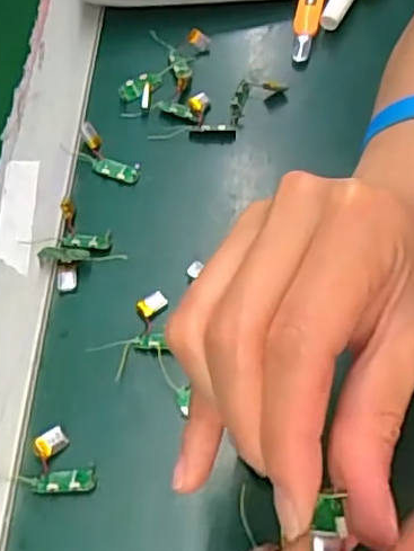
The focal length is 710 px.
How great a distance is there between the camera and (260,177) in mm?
416

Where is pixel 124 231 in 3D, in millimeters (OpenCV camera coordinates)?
(-46, -26, 404)

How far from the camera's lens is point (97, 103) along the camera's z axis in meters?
0.436

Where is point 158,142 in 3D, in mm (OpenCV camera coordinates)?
(-30, -82, 430)

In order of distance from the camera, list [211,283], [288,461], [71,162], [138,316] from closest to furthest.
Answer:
[288,461]
[211,283]
[138,316]
[71,162]

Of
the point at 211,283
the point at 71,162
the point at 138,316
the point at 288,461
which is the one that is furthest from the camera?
the point at 71,162

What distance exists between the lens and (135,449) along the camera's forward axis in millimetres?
354

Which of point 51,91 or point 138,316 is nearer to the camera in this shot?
point 138,316

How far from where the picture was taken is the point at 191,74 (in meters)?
0.446

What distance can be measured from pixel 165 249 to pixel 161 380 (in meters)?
0.072

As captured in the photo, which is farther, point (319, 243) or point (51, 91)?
point (51, 91)

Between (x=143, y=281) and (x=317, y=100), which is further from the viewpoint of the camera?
(x=317, y=100)

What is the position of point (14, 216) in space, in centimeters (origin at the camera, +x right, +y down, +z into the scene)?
(-11.1, -3.5, 41.3)

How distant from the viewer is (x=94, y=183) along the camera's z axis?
419 millimetres

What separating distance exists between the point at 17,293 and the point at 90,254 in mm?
45

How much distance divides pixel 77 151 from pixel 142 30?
0.105 metres

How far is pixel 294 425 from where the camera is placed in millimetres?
184

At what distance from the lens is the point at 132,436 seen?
1.169ft

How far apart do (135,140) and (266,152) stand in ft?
0.266

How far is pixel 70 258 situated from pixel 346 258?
0.753 feet

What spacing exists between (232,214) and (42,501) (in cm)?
17.3

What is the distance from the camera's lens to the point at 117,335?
37.7 cm

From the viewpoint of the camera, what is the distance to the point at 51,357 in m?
0.373
